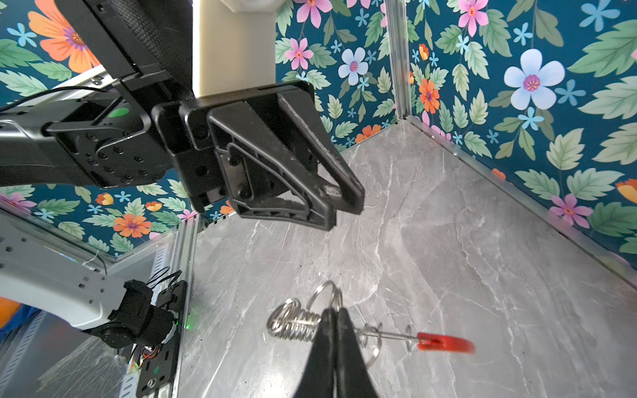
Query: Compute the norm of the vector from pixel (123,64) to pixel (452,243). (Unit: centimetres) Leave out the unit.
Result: 47.9
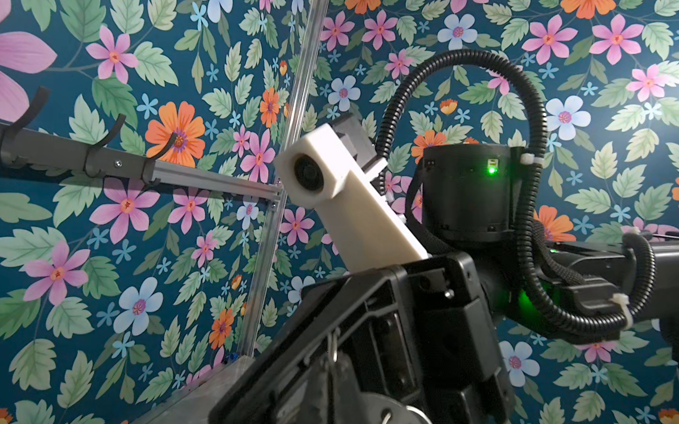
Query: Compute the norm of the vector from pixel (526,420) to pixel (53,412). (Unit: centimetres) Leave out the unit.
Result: 83.8
